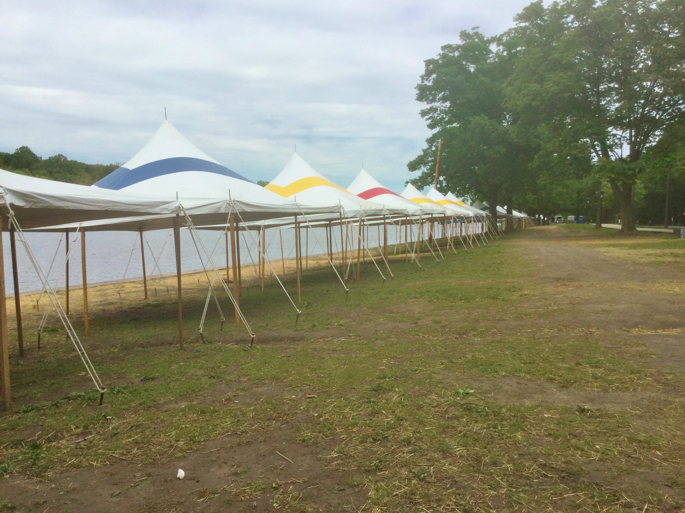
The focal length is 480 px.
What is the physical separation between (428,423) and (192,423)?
198cm

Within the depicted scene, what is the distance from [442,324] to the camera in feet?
24.4

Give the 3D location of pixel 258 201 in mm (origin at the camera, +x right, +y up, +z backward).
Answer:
(-1593, 1048, -9070)

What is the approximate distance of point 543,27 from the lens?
26.5 metres

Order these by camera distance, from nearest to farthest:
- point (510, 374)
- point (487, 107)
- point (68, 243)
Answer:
1. point (510, 374)
2. point (68, 243)
3. point (487, 107)

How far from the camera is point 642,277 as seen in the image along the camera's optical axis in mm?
11031

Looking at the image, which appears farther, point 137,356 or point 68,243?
point 68,243

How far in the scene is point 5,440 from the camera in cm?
387

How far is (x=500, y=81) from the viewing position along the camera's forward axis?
103 ft

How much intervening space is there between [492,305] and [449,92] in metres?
26.9

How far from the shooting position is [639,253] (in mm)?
16297

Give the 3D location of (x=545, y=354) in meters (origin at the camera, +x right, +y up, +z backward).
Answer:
(2.37, -1.14, -5.58)

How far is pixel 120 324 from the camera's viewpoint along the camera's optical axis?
9.37m

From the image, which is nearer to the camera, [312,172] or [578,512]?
[578,512]

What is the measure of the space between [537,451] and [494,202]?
1338 inches

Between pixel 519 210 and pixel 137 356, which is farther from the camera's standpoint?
pixel 519 210

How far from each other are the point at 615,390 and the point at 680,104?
75.1ft

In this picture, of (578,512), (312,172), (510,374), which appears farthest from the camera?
(312,172)

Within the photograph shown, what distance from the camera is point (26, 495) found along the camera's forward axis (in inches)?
120

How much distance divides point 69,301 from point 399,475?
12.3 metres

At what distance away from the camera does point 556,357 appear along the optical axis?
17.8 ft

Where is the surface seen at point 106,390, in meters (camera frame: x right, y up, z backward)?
(-2.39, -1.36, -4.84)

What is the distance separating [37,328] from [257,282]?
7302 millimetres
